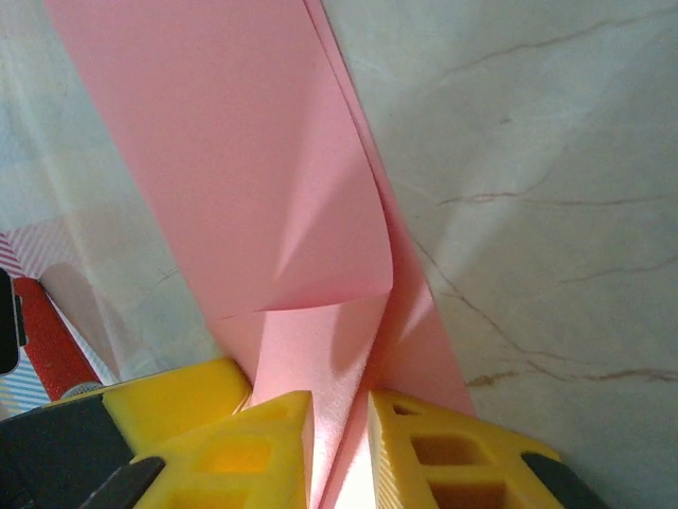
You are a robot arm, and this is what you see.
Work out how far the spot at pixel (371, 363) is from the camera's viewpoint. Use millimetres. Tell me briefly. Estimated at 87 millimetres.
Let me know whether the spot at pixel (107, 375) is farther from the camera than 800 millimetres. Return a boolean. false
Which sits further from the lens, the spot at pixel (390, 375) or the spot at pixel (392, 110)? Tell me briefly. Probably the spot at pixel (390, 375).
